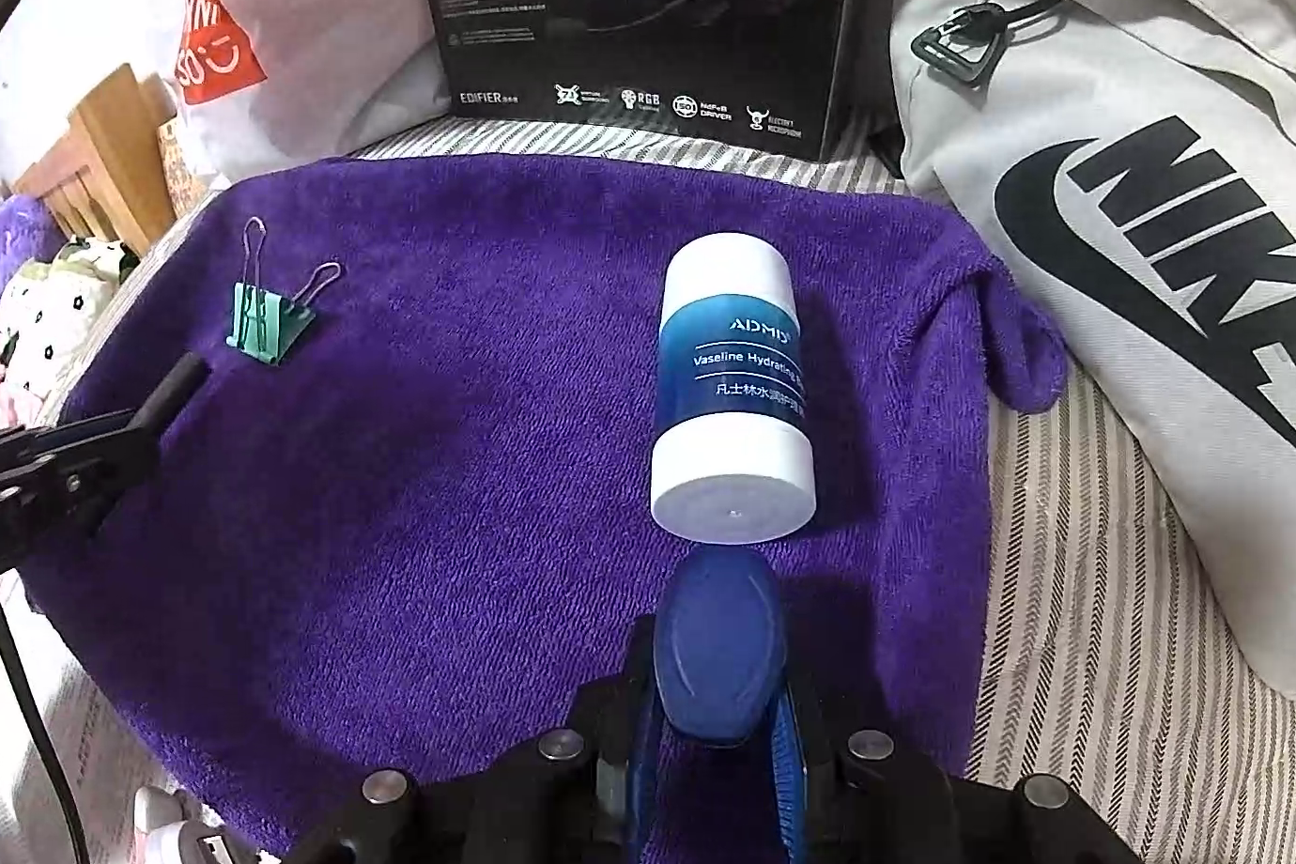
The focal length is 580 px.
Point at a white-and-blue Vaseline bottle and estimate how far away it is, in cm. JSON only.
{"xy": [732, 456], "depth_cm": 11.0}
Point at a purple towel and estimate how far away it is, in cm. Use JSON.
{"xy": [382, 550], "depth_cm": 13.4}
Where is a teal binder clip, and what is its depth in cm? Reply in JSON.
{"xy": [268, 321], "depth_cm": 15.8}
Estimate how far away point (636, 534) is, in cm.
13.9
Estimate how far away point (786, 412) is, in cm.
11.8
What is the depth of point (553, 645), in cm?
12.6
